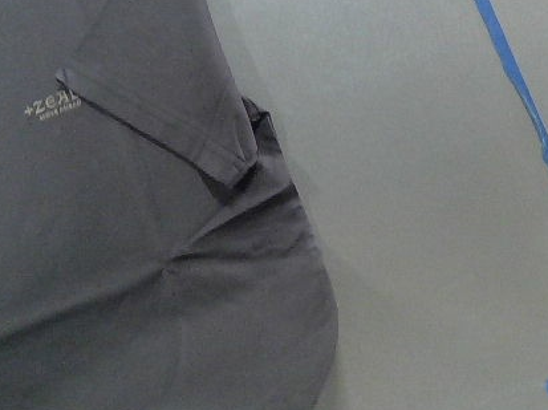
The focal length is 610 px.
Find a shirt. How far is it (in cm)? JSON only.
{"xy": [90, 311], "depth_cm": 44.1}
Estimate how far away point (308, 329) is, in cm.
42.1
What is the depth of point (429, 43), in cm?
44.8
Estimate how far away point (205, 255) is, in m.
0.437
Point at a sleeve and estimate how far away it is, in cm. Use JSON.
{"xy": [150, 65], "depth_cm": 47.2}
